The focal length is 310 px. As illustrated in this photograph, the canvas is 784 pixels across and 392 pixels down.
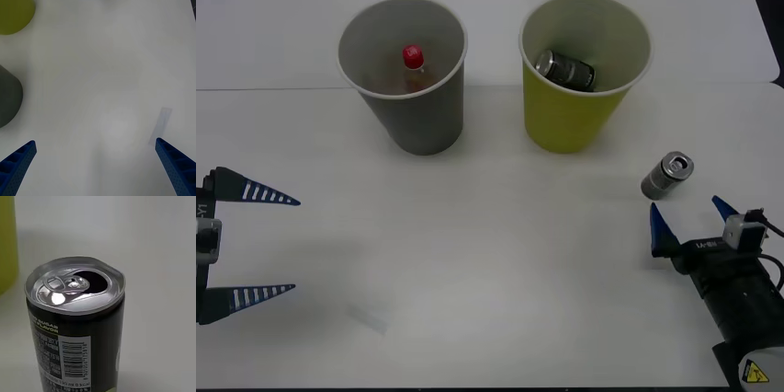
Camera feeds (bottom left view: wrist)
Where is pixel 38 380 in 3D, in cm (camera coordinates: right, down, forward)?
(-4.6, 6.7, 22.8)

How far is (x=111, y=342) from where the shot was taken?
158mm

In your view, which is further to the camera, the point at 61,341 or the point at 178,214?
the point at 178,214

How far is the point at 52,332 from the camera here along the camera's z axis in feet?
0.481

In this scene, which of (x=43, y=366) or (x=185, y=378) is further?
(x=185, y=378)

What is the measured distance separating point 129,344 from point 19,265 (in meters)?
0.183

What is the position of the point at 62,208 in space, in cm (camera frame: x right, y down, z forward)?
(-6.0, -14.0, 51.7)

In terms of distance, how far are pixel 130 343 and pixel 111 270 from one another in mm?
114

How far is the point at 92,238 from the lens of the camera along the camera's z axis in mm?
429

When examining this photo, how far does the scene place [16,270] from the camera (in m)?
0.346

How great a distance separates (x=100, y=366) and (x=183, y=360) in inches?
4.34

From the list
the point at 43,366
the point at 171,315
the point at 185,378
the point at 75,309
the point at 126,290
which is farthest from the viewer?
the point at 126,290

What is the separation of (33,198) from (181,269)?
31.5cm

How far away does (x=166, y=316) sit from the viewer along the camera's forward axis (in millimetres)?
294

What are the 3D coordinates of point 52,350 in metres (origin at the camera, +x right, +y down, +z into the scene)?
(-0.024, 0.029, 0.154)

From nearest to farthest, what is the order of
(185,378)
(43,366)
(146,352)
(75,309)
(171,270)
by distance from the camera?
(75,309)
(43,366)
(185,378)
(146,352)
(171,270)

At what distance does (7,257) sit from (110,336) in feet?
0.653

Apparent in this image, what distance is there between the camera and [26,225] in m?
0.464

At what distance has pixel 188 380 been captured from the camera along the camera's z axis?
230 millimetres

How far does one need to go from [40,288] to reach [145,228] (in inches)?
13.05

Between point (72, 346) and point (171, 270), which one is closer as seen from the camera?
point (72, 346)

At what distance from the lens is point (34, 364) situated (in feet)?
0.793

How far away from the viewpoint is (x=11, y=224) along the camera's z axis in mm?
314
